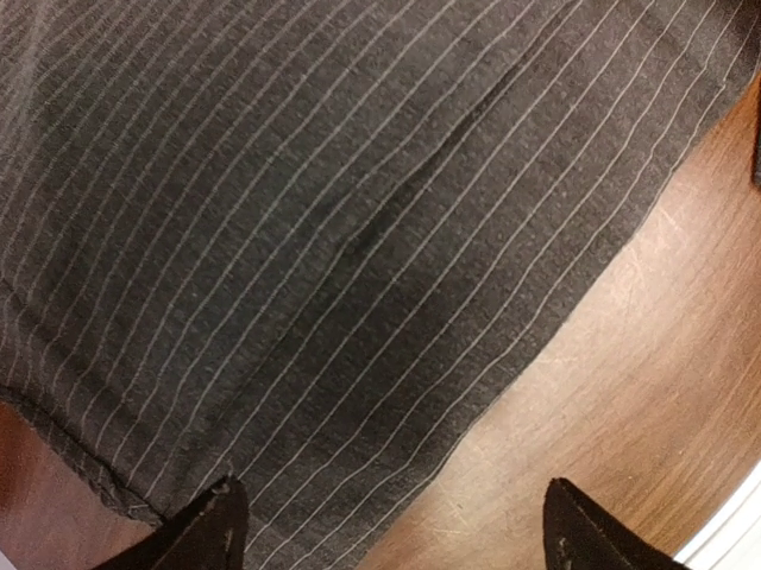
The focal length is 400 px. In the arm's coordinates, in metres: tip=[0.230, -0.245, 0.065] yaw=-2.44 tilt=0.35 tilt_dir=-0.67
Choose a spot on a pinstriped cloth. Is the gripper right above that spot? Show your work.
Pinstriped cloth: at (300, 226)
Spot straight below the gripper: (405, 428)
Offset right in the picture ≈ -0.036 m
Offset up in the picture ≈ 0.074 m
Picture right, in the arm's axes = (cos(yaw), sin(yaw)) = (cos(-2.44), sin(-2.44)) = (-0.764, -0.645)
Picture up, in the arm's axes = (-sin(yaw), cos(yaw)) = (0.645, -0.764)
Move = offset right · picture right + offset up · picture up = -0.036 · (-0.764, -0.645) + 0.074 · (0.645, -0.764) = (0.075, -0.033) m
Goal = tip + move = (0.230, -0.245) + (0.075, -0.033) = (0.305, -0.278) m
Length of the move = √(0.075² + (-0.033)²) = 0.082 m
Lined up (within 0.02 m)? 0.082 ≥ 0.02, so no
